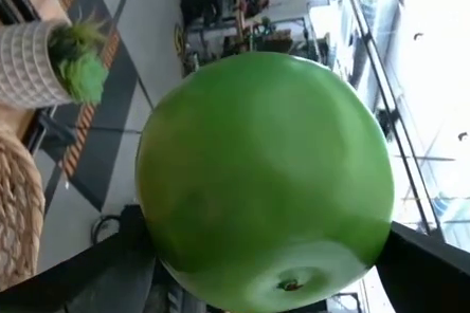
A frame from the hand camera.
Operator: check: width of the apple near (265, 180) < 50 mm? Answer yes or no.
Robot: No
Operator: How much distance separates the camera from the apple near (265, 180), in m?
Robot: Approximately 0.077 m
